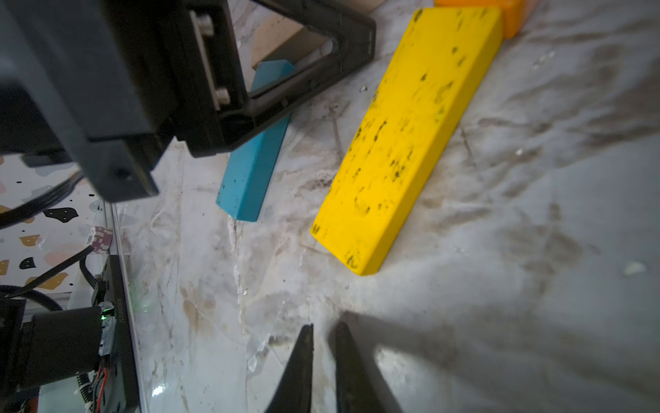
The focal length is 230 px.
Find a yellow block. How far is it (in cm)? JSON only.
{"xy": [450, 43], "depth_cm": 7.5}
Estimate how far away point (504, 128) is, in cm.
7.5
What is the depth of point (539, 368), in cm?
6.2
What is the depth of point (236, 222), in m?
0.159
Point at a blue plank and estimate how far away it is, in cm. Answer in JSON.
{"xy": [251, 165], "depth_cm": 13.4}
